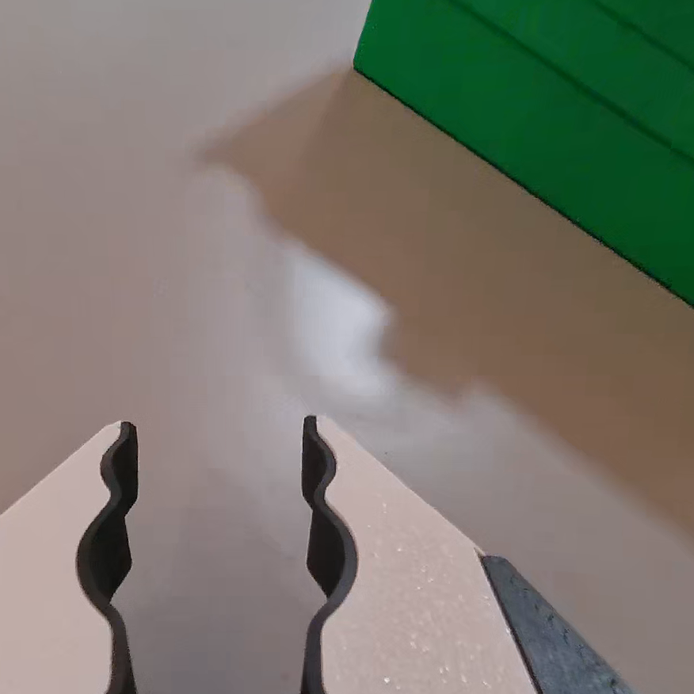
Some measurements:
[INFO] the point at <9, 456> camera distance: 166 millimetres
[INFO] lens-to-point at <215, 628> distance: 159 millimetres
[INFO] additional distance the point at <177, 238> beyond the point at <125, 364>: 48 millimetres
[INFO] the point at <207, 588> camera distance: 165 millimetres
